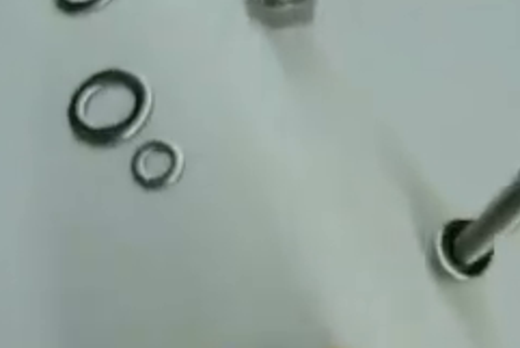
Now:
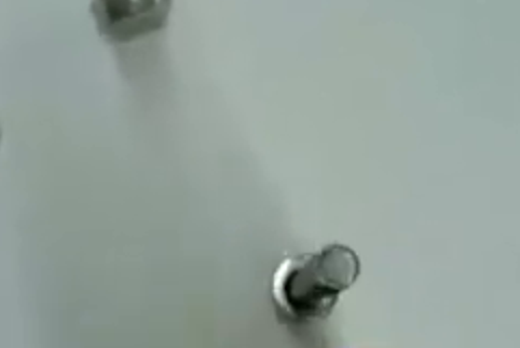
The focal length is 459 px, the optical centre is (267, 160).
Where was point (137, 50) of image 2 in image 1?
[287, 38]
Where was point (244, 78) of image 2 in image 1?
[388, 66]
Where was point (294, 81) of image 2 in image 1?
[431, 70]
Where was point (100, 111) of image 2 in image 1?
[257, 85]
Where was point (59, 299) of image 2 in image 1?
[219, 253]
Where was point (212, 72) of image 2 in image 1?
[360, 59]
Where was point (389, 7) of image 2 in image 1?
[499, 17]
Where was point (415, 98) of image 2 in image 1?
out of view
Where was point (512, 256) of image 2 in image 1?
out of view
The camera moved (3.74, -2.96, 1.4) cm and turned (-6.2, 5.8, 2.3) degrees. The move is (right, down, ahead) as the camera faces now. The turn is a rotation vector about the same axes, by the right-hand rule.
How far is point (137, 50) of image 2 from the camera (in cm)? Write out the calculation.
Same point in image 1: (287, 38)
Lens distortion: too large to triangulate
Estimated depth: about 16.8 cm
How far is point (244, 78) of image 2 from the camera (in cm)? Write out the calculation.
Same point in image 1: (388, 66)
Lens distortion: too large to triangulate
Estimated depth: about 16.4 cm
